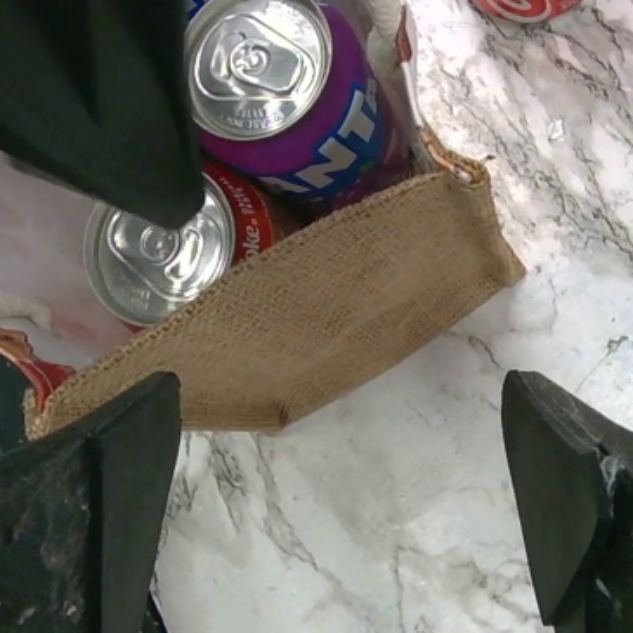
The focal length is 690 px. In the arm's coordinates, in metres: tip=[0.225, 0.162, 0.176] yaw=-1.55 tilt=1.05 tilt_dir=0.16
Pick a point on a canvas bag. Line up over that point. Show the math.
Canvas bag: pixel (337, 304)
Going straight down, the gripper lands at: (435, 393)
Error right in the picture ≈ -0.015 m
Error up in the picture ≈ 0.026 m
Picture right, in the arm's axes = (cos(yaw), sin(yaw)) = (cos(-1.55), sin(-1.55)) = (0.021, -1.000)
Picture up, in the arm's axes = (-sin(yaw), cos(yaw)) = (1.000, 0.021)
Move = error right · picture right + error up · picture up = -0.015 · (0.021, -1.000) + 0.026 · (1.000, 0.021) = (0.026, 0.016) m
Target = tip + move = (0.225, 0.162) + (0.026, 0.016) = (0.251, 0.178) m
Length of the move = √(0.026² + 0.016²) = 0.031 m
Already lined up (within 0.02 m)? 0.031 ≥ 0.02, so no
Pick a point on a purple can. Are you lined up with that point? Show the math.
Purple can: pixel (290, 106)
Going straight down, the gripper lands at: (435, 393)
Error right in the picture ≈ -0.029 m
Error up in the picture ≈ 0.089 m
Picture right, in the arm's axes = (cos(yaw), sin(yaw)) = (cos(-1.55), sin(-1.55)) = (0.021, -1.000)
Picture up, in the arm's axes = (-sin(yaw), cos(yaw)) = (1.000, 0.021)
Move = error right · picture right + error up · picture up = -0.029 · (0.021, -1.000) + 0.089 · (1.000, 0.021) = (0.088, 0.031) m
Target = tip + move = (0.225, 0.162) + (0.088, 0.031) = (0.313, 0.193) m
Length of the move = √(0.088² + 0.031²) = 0.093 m
Lined up (within 0.02 m)? 0.093 ≥ 0.02, so no
